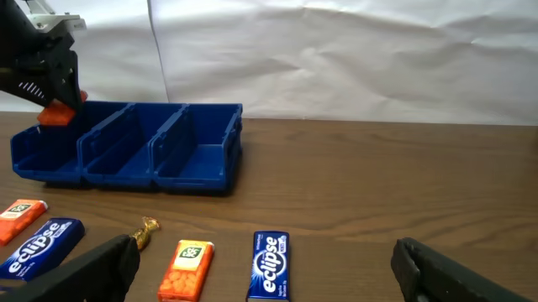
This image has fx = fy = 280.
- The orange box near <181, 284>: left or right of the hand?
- Hmm, left.
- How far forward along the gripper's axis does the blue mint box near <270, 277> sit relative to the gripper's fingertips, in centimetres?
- 9.4 cm from the fingertips.
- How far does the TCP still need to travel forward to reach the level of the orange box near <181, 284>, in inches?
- Looks like 3.6 in.
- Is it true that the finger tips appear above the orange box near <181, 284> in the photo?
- Yes.
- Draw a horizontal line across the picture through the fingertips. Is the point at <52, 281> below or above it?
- The point at <52, 281> appears below the fingertips in the picture.
